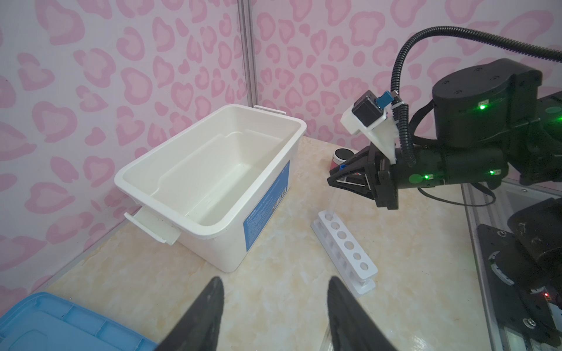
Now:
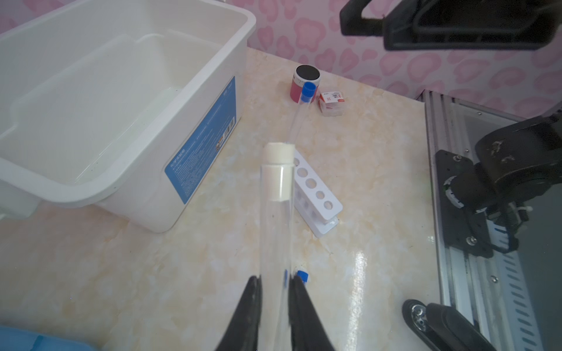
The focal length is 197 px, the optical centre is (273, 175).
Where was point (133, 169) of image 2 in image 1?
[235, 219]
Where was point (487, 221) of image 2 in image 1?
[550, 305]
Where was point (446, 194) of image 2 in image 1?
[492, 269]
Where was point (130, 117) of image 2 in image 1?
[212, 184]
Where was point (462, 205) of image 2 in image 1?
[512, 282]
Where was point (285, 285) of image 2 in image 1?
moved
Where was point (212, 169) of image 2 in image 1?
[267, 226]
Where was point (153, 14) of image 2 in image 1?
[239, 121]
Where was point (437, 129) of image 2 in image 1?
[476, 204]
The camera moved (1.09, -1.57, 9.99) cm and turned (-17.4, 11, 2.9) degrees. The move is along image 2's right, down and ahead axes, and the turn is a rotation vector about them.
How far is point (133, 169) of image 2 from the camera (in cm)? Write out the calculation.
Match in image 1: (235, 219)
Lens distortion: small
Without the rotation = (235, 219) rotated by (17.4, -11, -2.9) degrees = (196, 162)
Disparity in x = 196 - 133 = 63 px
Pixels from centre = 196 - 273 = -77 px
Depth = (focal length · move right - pixels from centre · move ahead) / disparity = (197 · 1.09 - (-77) · 9.99) / 63 = (214.73 - (-769.23)) / 63 = 983.96 / 63 = 15.6 cm
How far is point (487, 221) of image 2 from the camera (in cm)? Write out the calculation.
Match in image 1: (550, 305)
Lens distortion: small, but non-square pixels can throw off triangulation
Depth ≈ 35.0 cm
